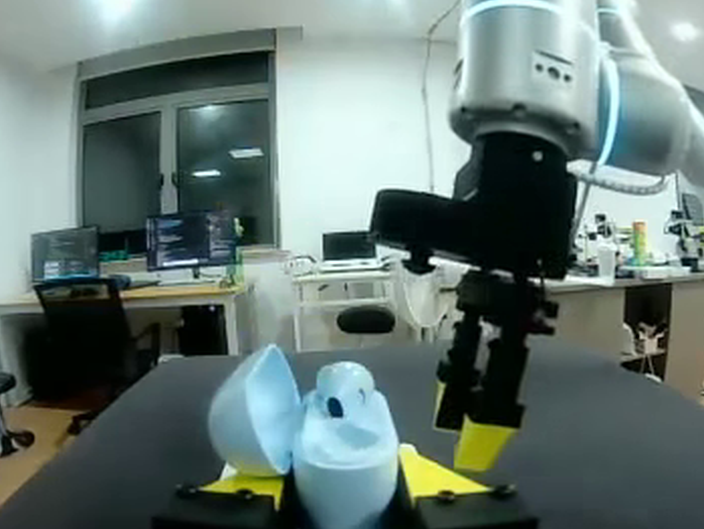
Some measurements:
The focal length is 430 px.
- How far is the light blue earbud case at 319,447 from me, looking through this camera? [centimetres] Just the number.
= 8.7
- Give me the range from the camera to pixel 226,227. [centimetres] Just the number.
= 235.3
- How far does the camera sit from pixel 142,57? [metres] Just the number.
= 2.658
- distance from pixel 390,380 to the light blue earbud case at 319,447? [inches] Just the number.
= 18.0
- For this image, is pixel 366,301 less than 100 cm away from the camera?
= no
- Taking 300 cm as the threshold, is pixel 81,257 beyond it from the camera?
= no
